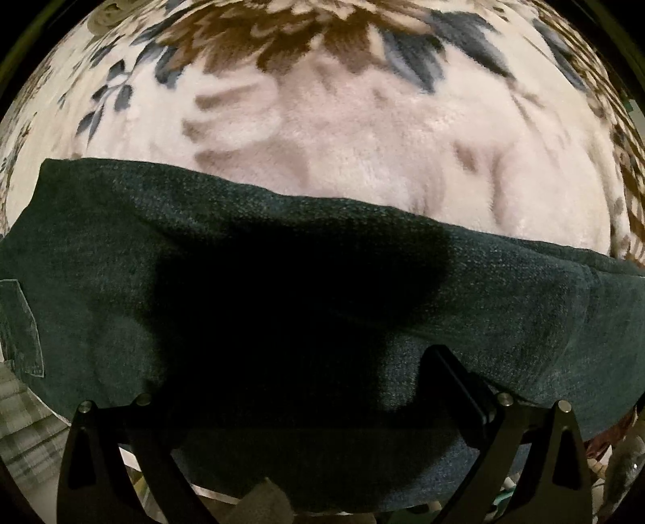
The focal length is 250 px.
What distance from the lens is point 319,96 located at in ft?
0.467

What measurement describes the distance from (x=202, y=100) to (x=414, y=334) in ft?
0.741

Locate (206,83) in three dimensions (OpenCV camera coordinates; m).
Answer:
(-0.101, -0.163, 0.146)

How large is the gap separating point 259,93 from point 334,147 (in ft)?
0.260

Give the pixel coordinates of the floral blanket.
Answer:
(343,121)

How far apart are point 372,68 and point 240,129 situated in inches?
4.42

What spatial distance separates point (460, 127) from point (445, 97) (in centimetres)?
3.2

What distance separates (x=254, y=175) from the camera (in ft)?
0.494

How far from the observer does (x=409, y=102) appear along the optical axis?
0.457 feet

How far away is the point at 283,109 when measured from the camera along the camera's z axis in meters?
0.145

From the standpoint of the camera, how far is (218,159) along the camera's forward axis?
15.3cm

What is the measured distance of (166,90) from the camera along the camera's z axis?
14.9 centimetres

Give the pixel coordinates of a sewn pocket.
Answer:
(20, 327)

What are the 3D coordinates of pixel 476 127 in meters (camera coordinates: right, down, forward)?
(0.116, -0.112, 0.137)

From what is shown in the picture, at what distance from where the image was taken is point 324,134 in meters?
0.145

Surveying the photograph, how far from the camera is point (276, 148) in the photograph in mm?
149
